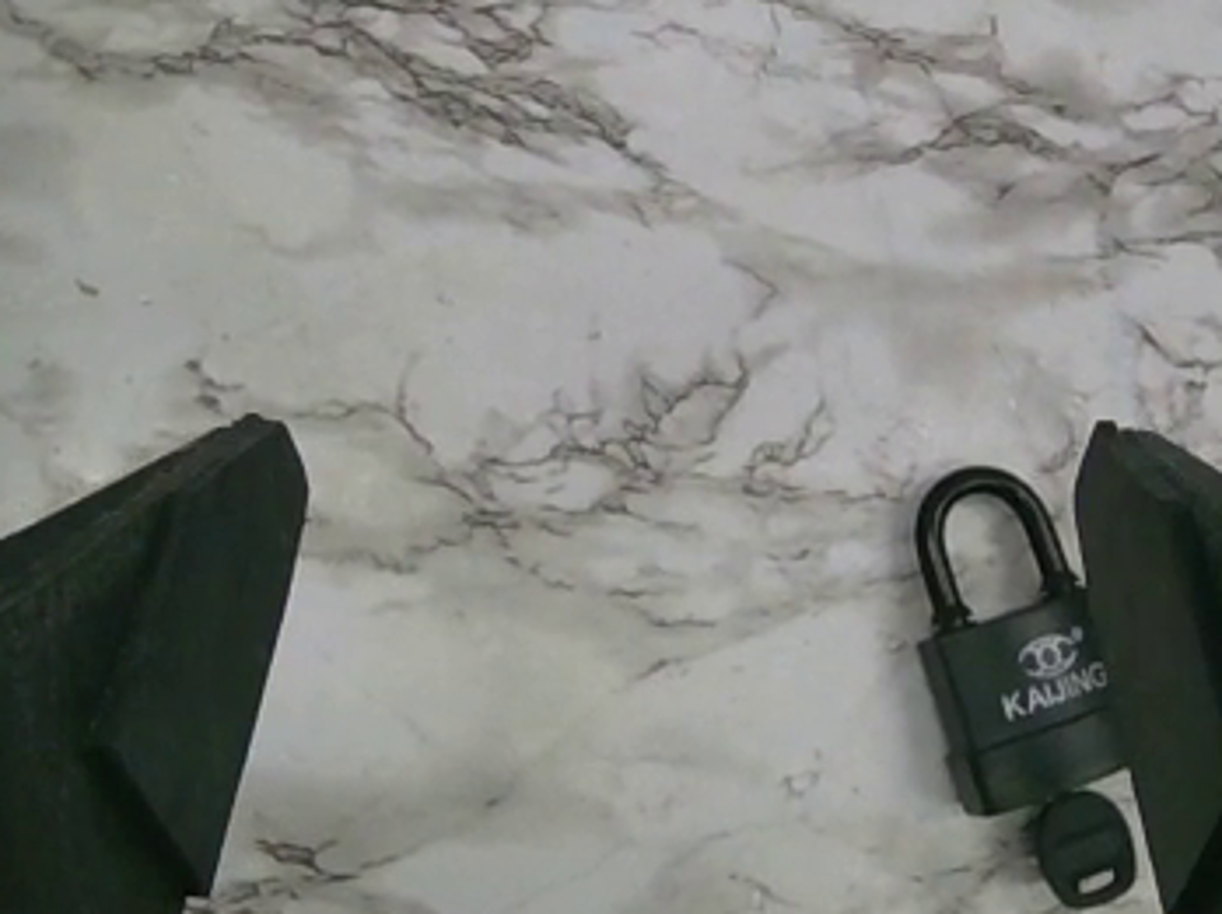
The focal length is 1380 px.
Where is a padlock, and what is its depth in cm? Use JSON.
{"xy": [1024, 691], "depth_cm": 35.8}
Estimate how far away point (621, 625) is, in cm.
36.2
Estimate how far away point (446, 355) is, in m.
0.369
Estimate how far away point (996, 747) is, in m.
0.353
